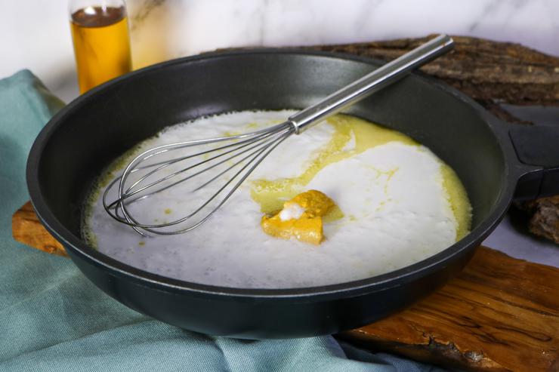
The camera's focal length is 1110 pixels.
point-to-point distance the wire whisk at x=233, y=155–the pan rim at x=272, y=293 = 8 inches
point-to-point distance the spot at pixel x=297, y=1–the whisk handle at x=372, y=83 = 6 inches
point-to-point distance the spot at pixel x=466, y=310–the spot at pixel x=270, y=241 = 5 inches
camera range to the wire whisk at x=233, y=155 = 29 inches
